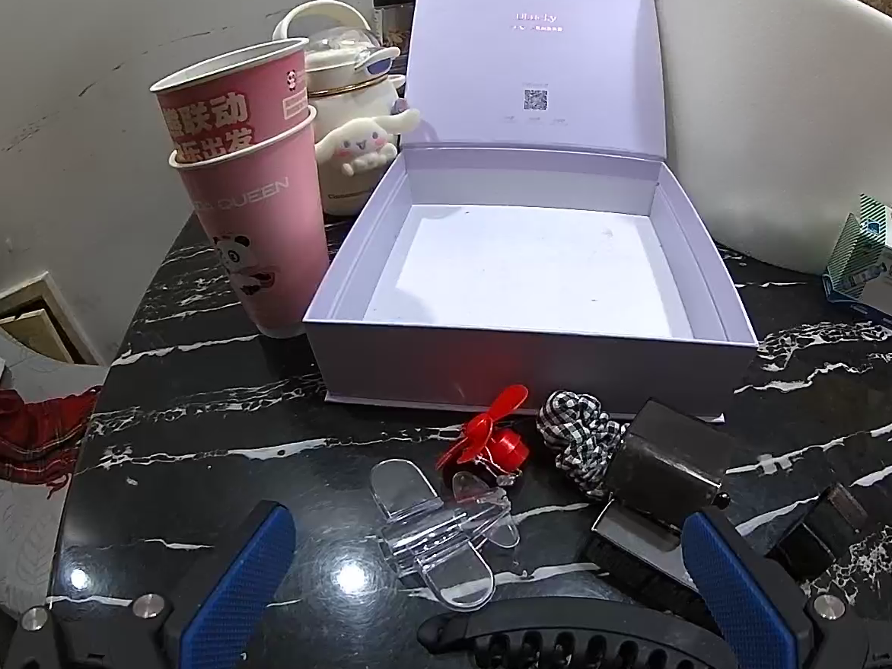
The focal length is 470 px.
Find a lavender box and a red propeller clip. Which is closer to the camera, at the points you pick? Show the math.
Lavender box: pixel (530, 241), depth ≈ 34.9 cm
Red propeller clip: pixel (495, 447), depth ≈ 20.7 cm
Depths: 20.7 < 34.9
Closer: red propeller clip
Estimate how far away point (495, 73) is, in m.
0.34
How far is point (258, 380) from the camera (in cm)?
26.3
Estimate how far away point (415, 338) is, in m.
0.21
